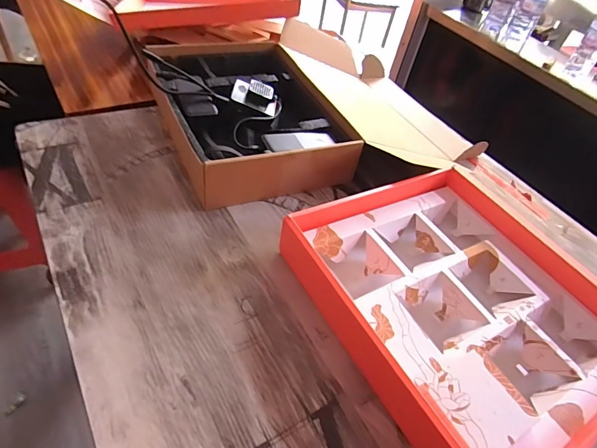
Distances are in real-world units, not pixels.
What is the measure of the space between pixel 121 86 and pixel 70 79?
9.0 cm

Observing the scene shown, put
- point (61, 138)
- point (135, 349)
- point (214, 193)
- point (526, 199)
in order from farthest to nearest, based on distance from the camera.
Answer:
point (526, 199), point (61, 138), point (214, 193), point (135, 349)

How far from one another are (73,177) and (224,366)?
1.228ft

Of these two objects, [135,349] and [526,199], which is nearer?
[135,349]

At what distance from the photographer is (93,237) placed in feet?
1.727

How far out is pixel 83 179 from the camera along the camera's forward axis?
1.959 ft

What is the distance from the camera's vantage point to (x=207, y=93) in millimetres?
701

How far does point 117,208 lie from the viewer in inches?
22.23

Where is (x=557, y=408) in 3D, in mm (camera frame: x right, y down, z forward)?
(273, 193, 401)

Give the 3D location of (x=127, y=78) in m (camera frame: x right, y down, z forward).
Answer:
(-0.356, -0.304, 0.847)

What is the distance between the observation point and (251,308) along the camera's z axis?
483 millimetres

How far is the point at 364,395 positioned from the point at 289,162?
13.19 inches

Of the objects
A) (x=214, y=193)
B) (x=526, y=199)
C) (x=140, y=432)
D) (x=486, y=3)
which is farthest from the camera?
(x=486, y=3)

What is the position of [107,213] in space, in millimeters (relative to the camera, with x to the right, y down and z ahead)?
(-262, -14, 556)

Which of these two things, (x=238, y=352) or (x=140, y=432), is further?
(x=238, y=352)

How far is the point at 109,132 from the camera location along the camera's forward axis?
2.240 feet

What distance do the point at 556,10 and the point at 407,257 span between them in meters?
1.230

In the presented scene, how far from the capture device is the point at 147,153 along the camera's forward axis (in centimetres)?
66.2

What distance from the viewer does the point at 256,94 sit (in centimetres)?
70.4

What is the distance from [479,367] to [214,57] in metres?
0.716

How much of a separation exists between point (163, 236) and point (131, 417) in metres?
0.231

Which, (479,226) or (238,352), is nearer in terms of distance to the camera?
(238,352)

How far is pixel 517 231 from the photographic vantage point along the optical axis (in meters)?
0.586
